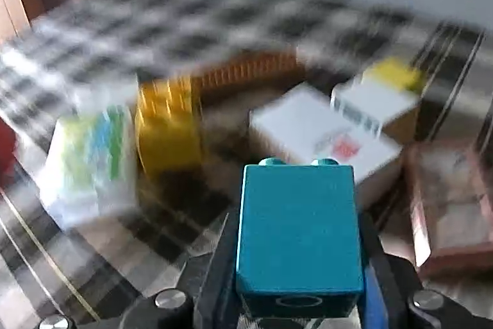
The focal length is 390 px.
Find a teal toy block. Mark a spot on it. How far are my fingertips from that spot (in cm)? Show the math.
Where the fingertips would meet: pixel (297, 230), depth ≈ 12.9 cm
Teal toy block: pixel (298, 240), depth ≈ 9.9 cm
Forward = object depth - fingertip depth = 9.9 - 12.9 = -3.0 cm
Right of the fingertips ≈ 0.0 cm
Down from the fingertips ≈ -0.6 cm
Straight-line distance = √(forward² + right² + down²) = √((-3.0)² + 0.0² + (-0.6)²) = 3.1 cm
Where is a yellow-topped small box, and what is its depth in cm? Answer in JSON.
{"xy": [386, 75], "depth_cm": 23.2}
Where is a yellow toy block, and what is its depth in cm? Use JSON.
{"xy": [170, 130], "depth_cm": 20.3}
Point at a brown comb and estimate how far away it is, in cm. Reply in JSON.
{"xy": [245, 70], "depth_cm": 27.6}
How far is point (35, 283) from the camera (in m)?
0.15
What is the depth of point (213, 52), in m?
0.32
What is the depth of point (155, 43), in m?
0.35
